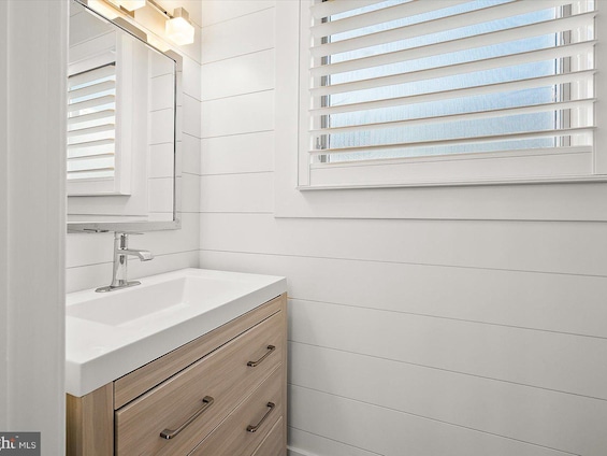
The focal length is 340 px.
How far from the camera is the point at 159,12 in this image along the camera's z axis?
48.7 inches

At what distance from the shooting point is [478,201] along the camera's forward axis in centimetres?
100

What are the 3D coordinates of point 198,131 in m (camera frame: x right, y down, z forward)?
(-0.44, -0.41, 1.45)

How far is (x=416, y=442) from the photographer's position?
111 centimetres

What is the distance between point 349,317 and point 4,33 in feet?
3.59

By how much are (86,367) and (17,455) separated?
223mm

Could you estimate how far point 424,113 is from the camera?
3.66 feet

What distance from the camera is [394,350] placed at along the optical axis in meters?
1.13

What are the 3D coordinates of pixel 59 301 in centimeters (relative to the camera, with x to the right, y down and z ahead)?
(-26, 8, 37)

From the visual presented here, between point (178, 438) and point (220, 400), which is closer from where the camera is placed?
point (178, 438)

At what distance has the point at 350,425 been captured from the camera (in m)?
1.20

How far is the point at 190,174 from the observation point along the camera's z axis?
1.41 meters

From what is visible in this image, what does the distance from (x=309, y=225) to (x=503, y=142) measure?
26.5 inches

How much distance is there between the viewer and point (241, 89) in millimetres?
1366

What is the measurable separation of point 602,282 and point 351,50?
3.30 feet

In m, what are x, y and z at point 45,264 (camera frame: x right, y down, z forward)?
(-0.26, 0.04, 0.35)

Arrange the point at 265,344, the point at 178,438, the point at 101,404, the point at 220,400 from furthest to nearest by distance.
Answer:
the point at 265,344 > the point at 220,400 > the point at 178,438 > the point at 101,404

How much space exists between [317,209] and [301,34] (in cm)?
63

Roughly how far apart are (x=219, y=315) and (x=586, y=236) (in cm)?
99

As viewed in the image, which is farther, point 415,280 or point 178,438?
point 415,280

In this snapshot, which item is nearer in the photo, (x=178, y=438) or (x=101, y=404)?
(x=101, y=404)

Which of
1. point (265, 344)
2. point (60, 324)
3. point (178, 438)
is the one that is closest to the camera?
point (60, 324)

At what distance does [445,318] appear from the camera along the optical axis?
106 cm
